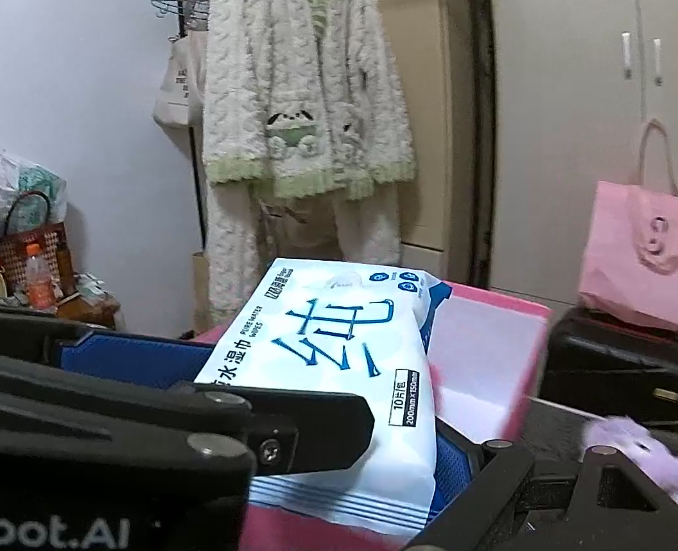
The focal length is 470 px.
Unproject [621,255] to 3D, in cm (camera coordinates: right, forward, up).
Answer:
(57.5, 85.1, 5.0)

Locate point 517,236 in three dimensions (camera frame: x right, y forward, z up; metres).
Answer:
(0.427, 1.084, 0.098)

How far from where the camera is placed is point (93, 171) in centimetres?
129.8

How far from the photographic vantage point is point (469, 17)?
47.48 inches

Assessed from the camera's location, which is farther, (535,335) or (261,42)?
(261,42)

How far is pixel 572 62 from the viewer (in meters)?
0.897

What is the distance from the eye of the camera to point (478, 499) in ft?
0.236

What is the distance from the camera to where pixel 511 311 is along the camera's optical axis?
394 mm

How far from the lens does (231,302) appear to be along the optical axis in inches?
42.33

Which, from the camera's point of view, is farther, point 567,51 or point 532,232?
point 532,232

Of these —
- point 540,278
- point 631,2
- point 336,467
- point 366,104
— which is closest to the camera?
point 336,467

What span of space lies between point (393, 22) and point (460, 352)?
1.093 meters

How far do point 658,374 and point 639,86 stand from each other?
0.591 meters

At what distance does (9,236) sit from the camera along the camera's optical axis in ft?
3.390

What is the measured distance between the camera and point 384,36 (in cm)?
111.1

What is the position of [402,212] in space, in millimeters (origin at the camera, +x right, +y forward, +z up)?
(184, 1373, 183)

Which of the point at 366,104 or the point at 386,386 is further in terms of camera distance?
the point at 366,104

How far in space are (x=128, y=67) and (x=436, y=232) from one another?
106.6cm

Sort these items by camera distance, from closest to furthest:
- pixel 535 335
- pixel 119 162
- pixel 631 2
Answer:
pixel 535 335 < pixel 631 2 < pixel 119 162

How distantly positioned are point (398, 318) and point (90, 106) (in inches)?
56.12

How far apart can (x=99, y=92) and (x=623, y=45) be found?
1.406m

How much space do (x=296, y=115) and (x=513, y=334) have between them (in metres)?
0.756

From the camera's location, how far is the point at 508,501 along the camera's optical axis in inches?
2.83
